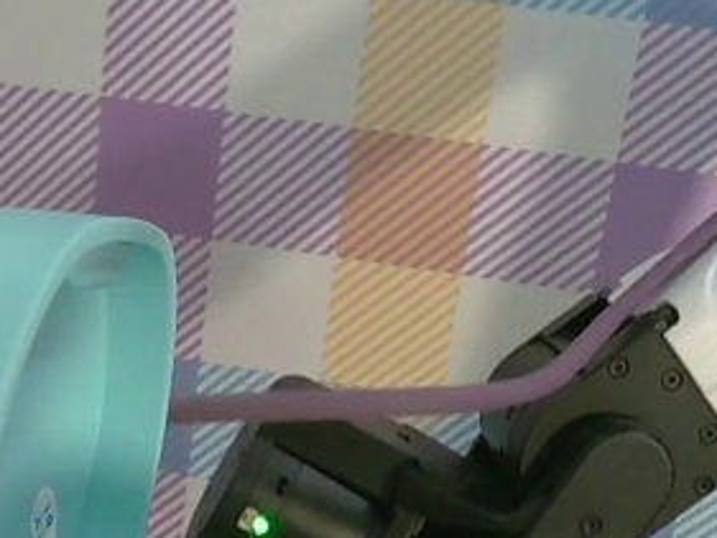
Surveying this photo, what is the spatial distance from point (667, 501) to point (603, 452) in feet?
0.105

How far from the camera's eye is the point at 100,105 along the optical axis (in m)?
0.709

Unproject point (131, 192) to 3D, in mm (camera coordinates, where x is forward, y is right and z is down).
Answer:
(713, -160, -53)

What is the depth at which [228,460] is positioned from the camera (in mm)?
331

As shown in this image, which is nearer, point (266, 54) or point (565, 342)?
point (565, 342)

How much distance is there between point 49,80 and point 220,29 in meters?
0.126

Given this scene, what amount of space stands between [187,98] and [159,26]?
50 millimetres

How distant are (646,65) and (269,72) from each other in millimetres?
246

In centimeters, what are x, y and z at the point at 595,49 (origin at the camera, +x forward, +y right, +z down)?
(67.5, 15.2, -13.8)

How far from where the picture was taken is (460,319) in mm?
700

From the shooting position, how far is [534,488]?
306 millimetres

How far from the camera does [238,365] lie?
718 millimetres

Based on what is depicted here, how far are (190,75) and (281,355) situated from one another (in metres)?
0.202

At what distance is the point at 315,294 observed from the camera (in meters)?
0.708

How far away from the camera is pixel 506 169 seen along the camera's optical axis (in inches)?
27.09

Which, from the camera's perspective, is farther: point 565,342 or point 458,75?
point 458,75

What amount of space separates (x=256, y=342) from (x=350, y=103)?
0.177 m

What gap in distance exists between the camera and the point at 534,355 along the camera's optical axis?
340 mm

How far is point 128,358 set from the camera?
4.01 inches

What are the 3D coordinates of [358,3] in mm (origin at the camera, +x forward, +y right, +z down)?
(687, -1, -171)
